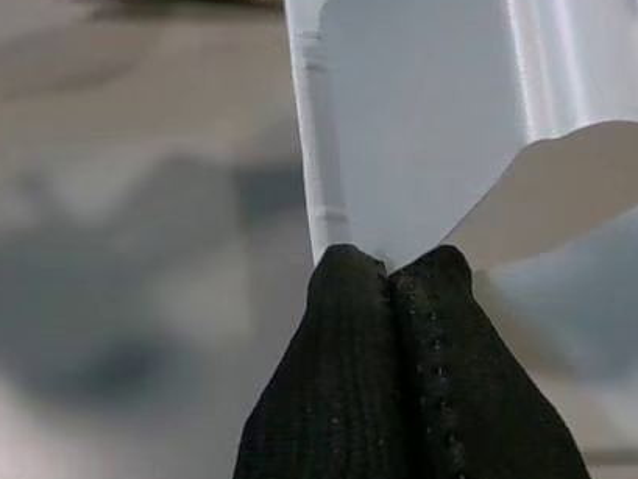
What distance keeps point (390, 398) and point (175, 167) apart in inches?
8.80

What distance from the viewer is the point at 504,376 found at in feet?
0.21

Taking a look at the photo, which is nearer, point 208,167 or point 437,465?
point 437,465

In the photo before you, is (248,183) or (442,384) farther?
(248,183)

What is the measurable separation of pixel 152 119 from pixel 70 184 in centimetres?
5.2

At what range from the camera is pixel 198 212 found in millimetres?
253

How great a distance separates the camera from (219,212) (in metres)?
0.25

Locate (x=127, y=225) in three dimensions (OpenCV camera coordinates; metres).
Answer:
(-0.075, -0.006, 0.247)

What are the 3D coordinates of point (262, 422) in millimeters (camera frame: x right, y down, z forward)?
(-6, 19, 66)

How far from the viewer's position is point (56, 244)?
0.787 feet

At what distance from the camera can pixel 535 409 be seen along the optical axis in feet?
0.21

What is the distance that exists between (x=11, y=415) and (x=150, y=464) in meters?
0.05

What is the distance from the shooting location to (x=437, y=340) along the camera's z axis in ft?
0.22

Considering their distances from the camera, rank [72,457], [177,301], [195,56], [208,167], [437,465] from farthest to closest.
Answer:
[195,56]
[208,167]
[177,301]
[72,457]
[437,465]

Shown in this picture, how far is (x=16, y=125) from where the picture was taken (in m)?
0.29

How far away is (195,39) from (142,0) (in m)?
0.05

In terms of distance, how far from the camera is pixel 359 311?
0.07 metres

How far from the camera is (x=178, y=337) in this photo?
213 millimetres

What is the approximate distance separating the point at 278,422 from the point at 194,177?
0.708 ft

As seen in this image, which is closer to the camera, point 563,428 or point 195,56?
point 563,428

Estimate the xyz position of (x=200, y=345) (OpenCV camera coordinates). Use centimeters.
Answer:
(-3.9, 3.5, 21.2)

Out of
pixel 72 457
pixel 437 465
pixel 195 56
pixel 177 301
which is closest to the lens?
pixel 437 465

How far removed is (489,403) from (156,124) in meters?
0.26
